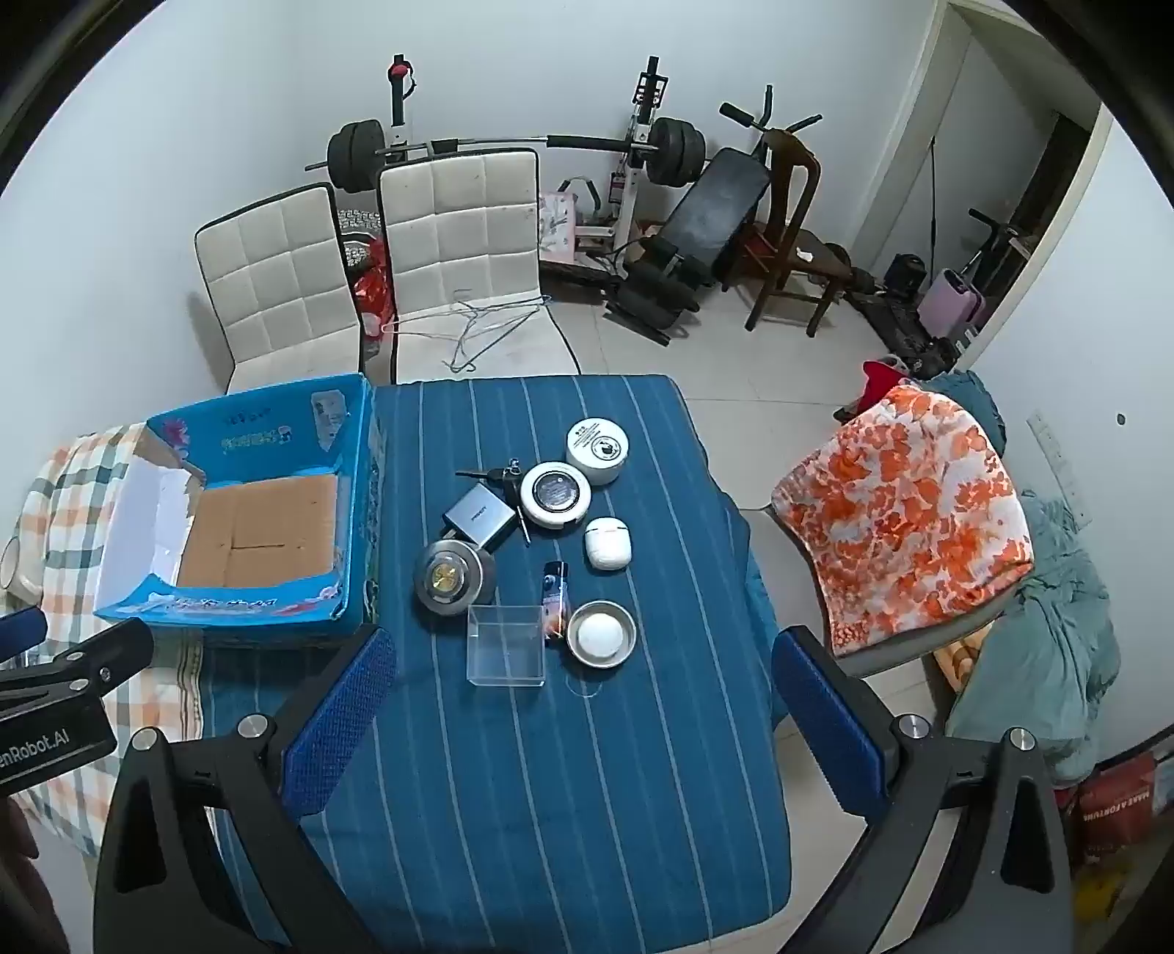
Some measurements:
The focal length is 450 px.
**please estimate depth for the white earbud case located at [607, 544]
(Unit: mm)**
445 mm

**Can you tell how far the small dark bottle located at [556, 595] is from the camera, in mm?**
422 mm

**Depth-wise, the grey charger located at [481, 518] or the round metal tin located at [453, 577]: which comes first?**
The round metal tin

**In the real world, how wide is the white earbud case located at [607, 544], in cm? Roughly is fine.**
5 cm

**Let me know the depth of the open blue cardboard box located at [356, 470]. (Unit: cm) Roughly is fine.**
35 cm

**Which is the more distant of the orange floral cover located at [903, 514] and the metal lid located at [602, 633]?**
The orange floral cover

